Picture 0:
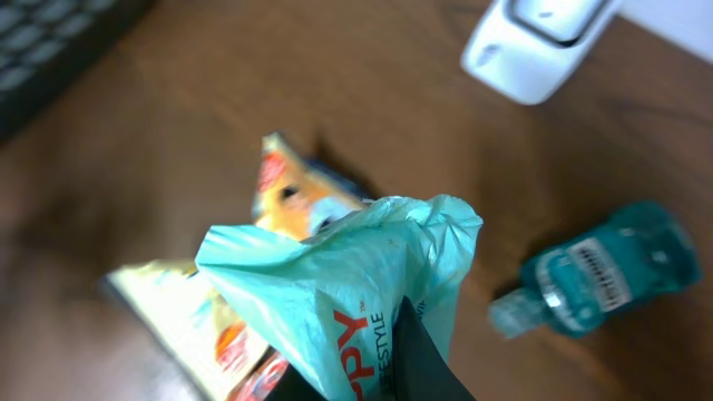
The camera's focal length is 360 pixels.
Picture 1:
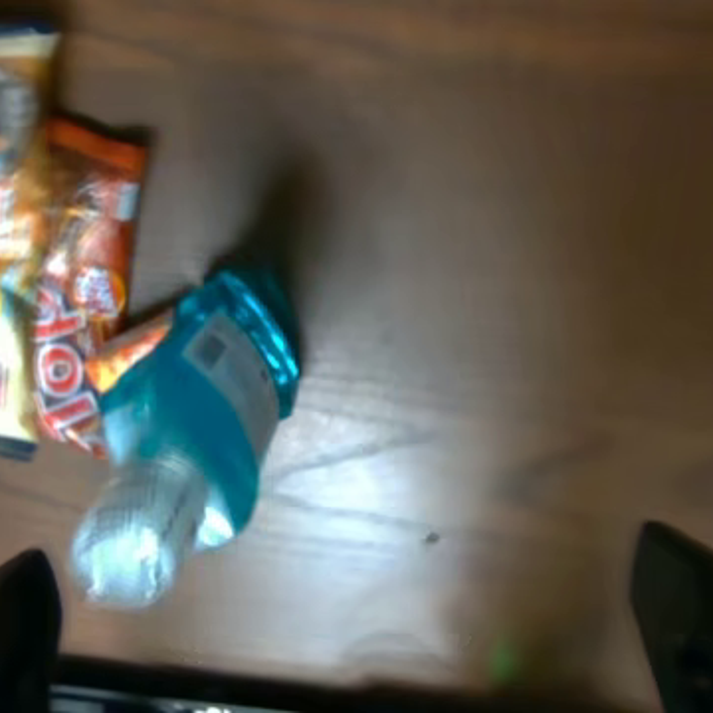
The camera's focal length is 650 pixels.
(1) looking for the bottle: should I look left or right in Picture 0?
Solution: Right
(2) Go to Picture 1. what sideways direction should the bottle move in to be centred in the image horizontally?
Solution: Right
